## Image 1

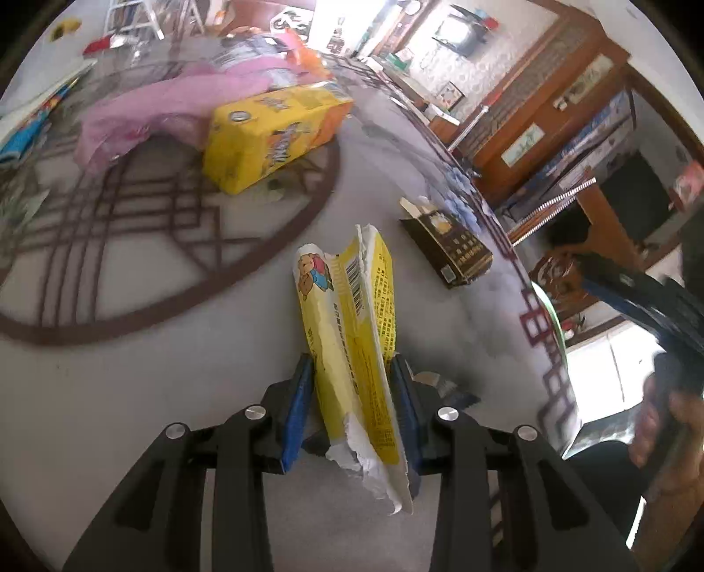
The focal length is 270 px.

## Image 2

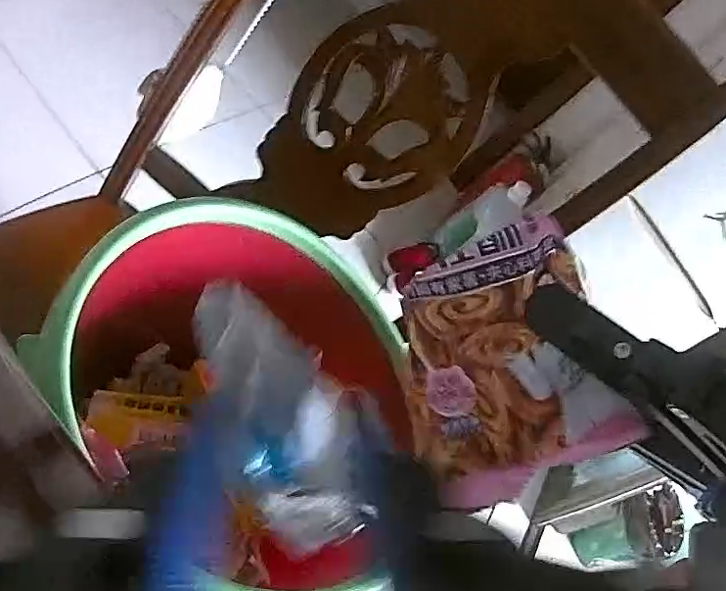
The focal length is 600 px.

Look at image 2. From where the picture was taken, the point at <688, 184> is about 116.9 centimetres away.
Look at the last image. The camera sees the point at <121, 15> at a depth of 138.9 centimetres.
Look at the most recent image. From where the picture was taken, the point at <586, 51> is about 44.5 centimetres away.
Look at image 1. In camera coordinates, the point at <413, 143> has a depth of 33.1 centimetres.
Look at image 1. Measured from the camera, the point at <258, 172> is 16.3 centimetres away.
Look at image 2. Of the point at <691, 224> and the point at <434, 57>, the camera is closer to the point at <434, 57>.
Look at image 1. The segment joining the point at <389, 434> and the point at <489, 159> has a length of 257.7 centimetres.
